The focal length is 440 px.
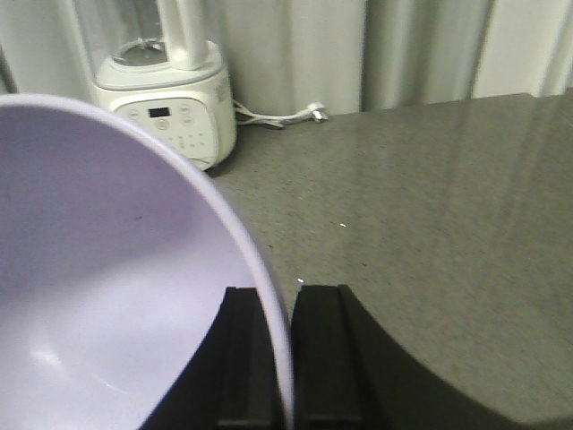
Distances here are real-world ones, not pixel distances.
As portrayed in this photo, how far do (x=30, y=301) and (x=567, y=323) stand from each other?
50.6 centimetres

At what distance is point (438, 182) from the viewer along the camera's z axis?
683 mm

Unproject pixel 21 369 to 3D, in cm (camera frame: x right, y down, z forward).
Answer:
(-9.2, 5.9, 15.6)

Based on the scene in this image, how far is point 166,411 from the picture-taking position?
0.068m

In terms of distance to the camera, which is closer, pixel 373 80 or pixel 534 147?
pixel 534 147

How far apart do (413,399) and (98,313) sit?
0.429 feet

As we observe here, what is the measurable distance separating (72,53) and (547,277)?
0.807 meters

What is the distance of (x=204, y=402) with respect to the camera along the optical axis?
0.070 m

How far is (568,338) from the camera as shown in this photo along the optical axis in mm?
457

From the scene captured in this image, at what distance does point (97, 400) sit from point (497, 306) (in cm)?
45.2

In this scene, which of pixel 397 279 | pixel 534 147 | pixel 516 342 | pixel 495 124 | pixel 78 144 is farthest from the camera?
pixel 495 124

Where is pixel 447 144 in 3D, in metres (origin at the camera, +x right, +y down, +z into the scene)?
(0.281, -0.098, 0.770)

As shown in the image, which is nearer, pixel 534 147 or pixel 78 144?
pixel 78 144

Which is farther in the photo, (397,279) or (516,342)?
(397,279)

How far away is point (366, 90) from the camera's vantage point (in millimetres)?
875

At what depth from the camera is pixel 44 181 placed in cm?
14.2

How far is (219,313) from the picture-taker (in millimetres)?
99

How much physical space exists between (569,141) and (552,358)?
1.508 ft

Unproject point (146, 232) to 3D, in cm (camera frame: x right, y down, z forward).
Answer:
(-4.9, 1.1, 15.6)

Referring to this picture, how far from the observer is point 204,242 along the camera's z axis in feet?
0.484

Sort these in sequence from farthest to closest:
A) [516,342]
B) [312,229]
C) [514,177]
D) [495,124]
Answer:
[495,124]
[514,177]
[312,229]
[516,342]

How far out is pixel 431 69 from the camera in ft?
2.892

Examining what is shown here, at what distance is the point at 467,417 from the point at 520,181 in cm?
69.3
